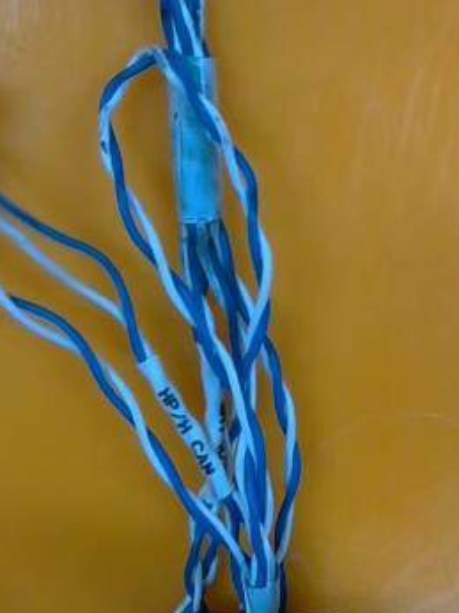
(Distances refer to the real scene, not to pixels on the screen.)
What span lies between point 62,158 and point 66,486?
48 millimetres

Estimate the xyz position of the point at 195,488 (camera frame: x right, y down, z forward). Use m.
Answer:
(-0.005, 0.027, 0.104)

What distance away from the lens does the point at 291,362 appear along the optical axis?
0.099 metres

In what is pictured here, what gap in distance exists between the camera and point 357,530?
0.105 meters

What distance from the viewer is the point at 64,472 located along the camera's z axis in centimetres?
10.5

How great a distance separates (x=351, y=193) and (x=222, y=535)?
0.168 feet

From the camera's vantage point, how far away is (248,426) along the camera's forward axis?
0.097 metres

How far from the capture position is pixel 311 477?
103mm

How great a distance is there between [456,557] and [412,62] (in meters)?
0.073

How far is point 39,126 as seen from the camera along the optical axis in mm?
95

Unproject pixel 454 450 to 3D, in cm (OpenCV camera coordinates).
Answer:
(3.3, 2.1, 10.2)

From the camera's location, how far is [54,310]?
0.329 ft

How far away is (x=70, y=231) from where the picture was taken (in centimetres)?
9.8

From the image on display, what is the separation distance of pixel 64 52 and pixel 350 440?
6.7cm

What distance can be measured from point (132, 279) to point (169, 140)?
0.78 inches

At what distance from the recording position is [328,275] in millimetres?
97

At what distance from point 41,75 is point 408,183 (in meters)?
0.051

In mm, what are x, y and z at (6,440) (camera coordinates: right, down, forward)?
(-32, 19, 104)
